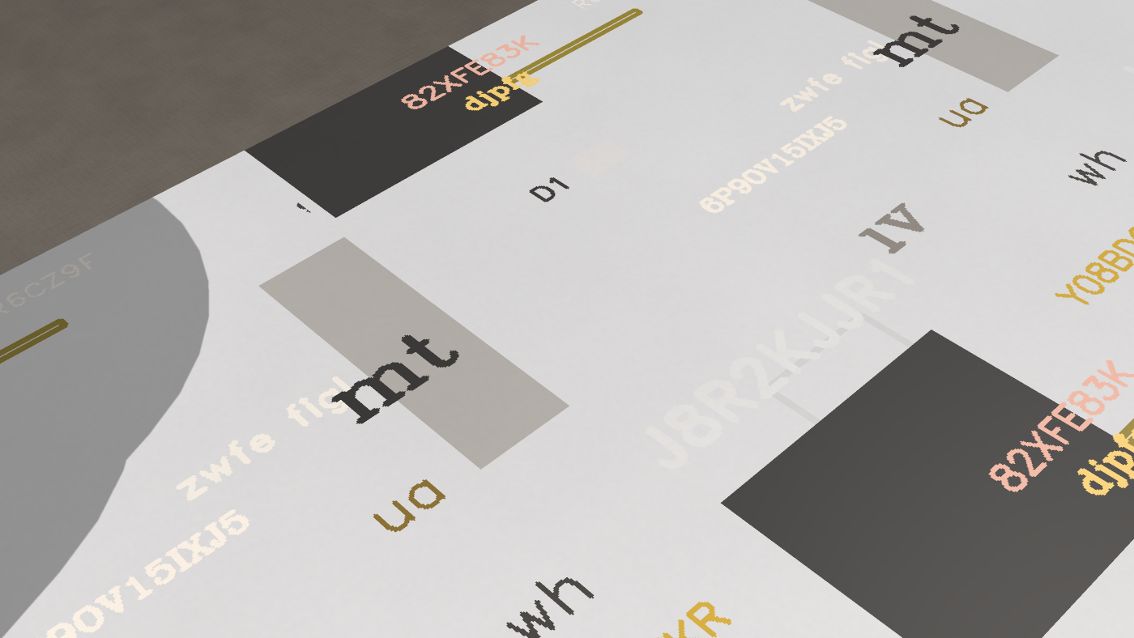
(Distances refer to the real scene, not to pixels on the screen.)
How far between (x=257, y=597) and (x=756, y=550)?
0.051 metres

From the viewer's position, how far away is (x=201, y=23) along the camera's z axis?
1850mm

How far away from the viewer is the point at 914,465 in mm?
151

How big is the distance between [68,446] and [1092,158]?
0.449 feet

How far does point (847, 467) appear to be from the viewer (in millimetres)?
151

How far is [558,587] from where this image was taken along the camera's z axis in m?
0.141

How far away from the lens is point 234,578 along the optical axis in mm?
142

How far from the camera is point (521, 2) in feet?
6.123

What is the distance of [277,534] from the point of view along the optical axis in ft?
0.480

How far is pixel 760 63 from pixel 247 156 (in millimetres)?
77

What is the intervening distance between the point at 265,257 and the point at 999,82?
4.27 inches

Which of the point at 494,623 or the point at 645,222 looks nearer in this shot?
the point at 494,623

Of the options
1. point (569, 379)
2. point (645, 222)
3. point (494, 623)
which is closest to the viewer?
point (494, 623)

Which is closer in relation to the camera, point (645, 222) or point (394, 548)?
point (394, 548)

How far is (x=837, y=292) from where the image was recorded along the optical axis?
6.75 inches

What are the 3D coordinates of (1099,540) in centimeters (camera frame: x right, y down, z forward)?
(5.5, 2.3, 14.3)

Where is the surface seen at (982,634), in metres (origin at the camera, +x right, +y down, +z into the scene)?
(0.040, 0.031, 0.135)

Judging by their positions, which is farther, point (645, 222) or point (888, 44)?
point (888, 44)

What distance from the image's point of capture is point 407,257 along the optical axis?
178mm

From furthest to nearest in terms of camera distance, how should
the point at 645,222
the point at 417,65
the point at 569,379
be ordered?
1. the point at 417,65
2. the point at 645,222
3. the point at 569,379

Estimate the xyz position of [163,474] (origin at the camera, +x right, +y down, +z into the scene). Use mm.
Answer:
(-44, 17, 153)

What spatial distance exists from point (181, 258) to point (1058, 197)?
0.115 m
